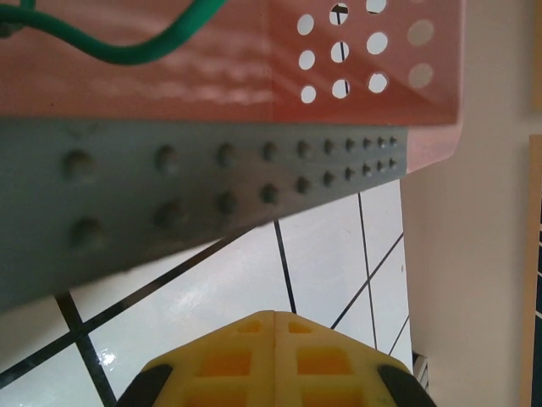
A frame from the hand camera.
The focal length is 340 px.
Need depth of the surface at column 270, row 259 from the camera.
Options: 17.2 centimeters | 30.9 centimeters
Answer: 17.2 centimeters
What's the as-the-crow-flies distance from the surface at column 301, row 17 to the surface at column 313, row 79?
Options: 1.7 centimeters | 4.5 centimeters | 1.0 centimeters | 2.7 centimeters
Answer: 2.7 centimeters
What's the camera's distance to the surface at column 93, row 95?
Options: 9.9 centimeters | 17.1 centimeters
Answer: 9.9 centimeters
is the surface at column 418, row 21 nearer to camera compared to the surface at column 301, row 17
Options: Yes | No
Answer: Yes
From the camera, how far is the surface at column 393, row 58?
Options: 12.3 centimeters | 8.2 centimeters
Answer: 12.3 centimeters
the depth at the surface at column 313, row 79?
Options: 30.9 centimeters | 14.4 centimeters | 66.3 centimeters
Answer: 14.4 centimeters
